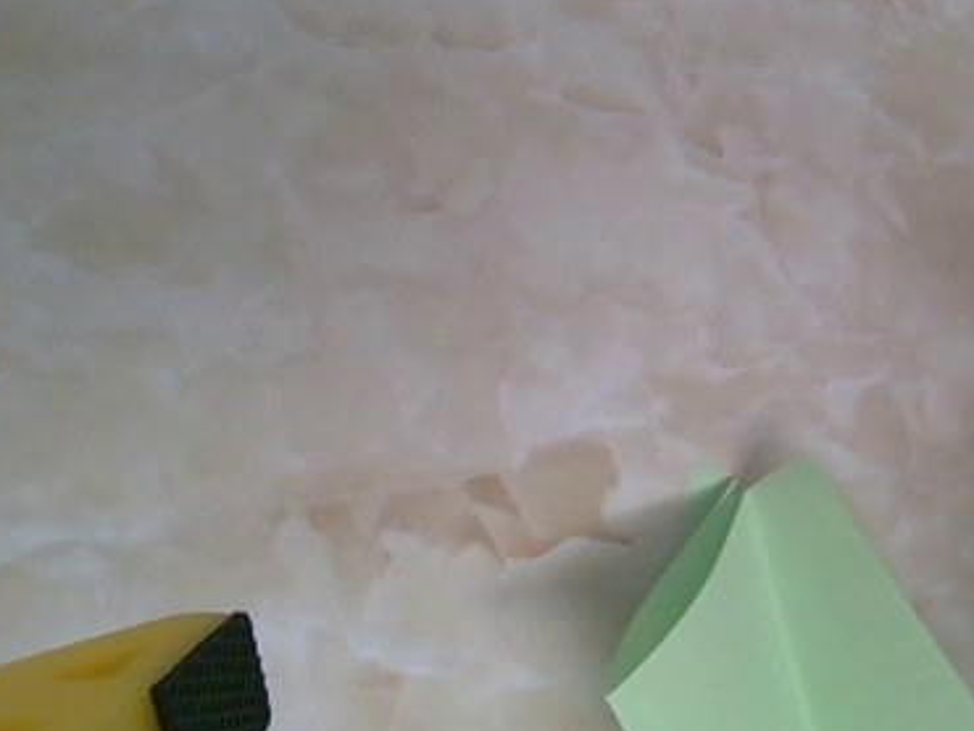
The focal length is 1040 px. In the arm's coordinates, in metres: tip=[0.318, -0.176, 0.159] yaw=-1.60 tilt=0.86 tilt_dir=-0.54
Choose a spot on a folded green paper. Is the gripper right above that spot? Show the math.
Folded green paper: at (812, 719)
Spot straight below the gripper: (283, 612)
Offset right in the picture ≈ 0.127 m
Offset up in the picture ≈ -0.026 m
Picture right, in the arm's axes = (cos(yaw), sin(yaw)) = (cos(-1.60), sin(-1.60)) = (-0.029, -1.000)
Picture up, in the arm's axes = (-sin(yaw), cos(yaw)) = (1.000, -0.029)
Move = offset right × picture right + offset up × picture up = 0.127 × (-0.029, -1.000) + (-0.026) × (1.000, -0.029) = (-0.030, -0.126) m
New position = tip + move = (0.318, -0.176) + (-0.030, -0.126) = (0.288, -0.302) m
Length of the move = √((-0.030)² + (-0.126)²) = 0.130 m
Lined up (within 0.02 m)? 0.130 ≥ 0.02, so no
